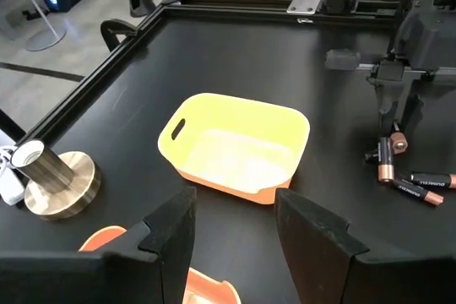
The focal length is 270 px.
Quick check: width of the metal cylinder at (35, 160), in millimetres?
It's about 40 mm across.
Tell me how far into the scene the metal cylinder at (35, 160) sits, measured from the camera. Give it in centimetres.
I'd estimate 32 cm.
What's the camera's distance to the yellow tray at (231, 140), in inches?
Maybe 15 in.
